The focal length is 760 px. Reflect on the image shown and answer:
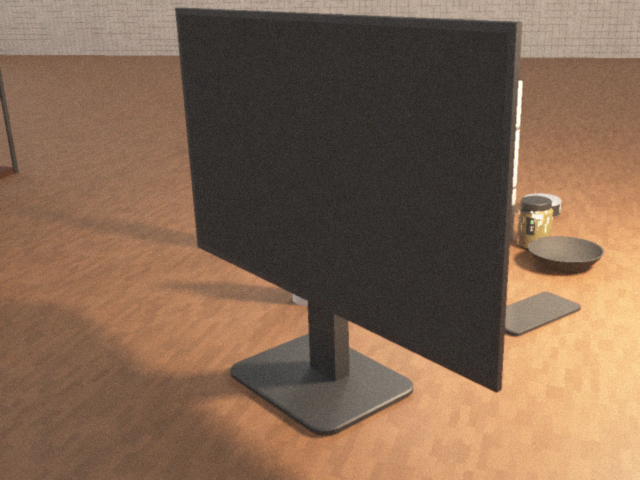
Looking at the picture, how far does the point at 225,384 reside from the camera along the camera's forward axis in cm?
103.8

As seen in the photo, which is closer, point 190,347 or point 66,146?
point 190,347

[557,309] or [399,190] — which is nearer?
[399,190]

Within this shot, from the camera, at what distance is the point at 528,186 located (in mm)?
1881

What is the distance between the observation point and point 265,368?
1.056m

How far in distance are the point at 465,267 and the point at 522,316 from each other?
46.0 centimetres

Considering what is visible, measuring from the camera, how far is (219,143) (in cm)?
108.0

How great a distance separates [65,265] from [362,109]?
2.848 ft

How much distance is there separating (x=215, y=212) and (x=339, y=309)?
0.947 feet

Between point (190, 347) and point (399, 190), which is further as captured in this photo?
point (190, 347)

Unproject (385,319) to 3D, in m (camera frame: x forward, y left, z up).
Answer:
(0.887, -0.077, -0.093)

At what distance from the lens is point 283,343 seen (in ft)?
3.687

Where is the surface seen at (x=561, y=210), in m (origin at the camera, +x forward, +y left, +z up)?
(1.696, -0.540, 0.066)

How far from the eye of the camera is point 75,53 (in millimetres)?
5185

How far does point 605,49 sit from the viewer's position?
4123 millimetres

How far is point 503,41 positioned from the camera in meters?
0.666

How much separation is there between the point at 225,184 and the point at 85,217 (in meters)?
0.783
